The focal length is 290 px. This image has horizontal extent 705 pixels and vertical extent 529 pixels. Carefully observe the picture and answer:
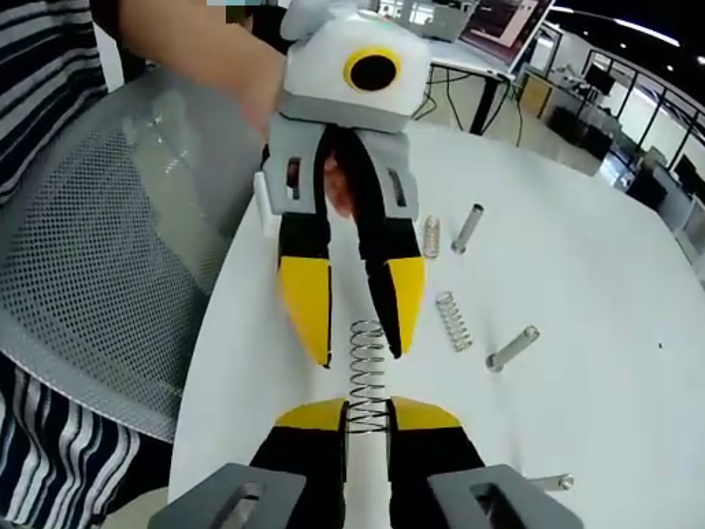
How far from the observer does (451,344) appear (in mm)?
219

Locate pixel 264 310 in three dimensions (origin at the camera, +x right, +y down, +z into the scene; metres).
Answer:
(-0.070, 0.036, 0.222)

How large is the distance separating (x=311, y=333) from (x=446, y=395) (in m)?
0.131

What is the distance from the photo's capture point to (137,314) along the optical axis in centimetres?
17.1

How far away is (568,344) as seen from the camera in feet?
0.743

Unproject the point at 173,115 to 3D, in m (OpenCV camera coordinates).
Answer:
(-0.187, -0.157, 0.231)

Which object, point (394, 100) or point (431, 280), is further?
point (431, 280)

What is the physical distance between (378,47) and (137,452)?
280 millimetres

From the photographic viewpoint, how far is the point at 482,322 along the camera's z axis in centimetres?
23.6

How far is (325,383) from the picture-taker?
19.0 centimetres

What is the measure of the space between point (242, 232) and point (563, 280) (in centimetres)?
36.9

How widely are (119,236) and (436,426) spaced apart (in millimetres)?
238

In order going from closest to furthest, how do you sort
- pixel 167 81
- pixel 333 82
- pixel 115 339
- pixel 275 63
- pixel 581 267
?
pixel 333 82, pixel 115 339, pixel 275 63, pixel 167 81, pixel 581 267

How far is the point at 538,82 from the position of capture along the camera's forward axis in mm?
3387

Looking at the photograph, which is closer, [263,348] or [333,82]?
[333,82]

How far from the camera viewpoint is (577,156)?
3146mm

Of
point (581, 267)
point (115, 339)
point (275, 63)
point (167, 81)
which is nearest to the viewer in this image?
point (115, 339)

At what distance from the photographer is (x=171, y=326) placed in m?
0.203

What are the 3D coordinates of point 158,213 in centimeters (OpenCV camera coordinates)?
(-17.4, -4.8, 21.5)

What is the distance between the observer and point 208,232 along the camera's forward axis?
27.1 cm

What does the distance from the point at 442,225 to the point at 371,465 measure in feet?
0.832

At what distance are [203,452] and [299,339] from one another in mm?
112
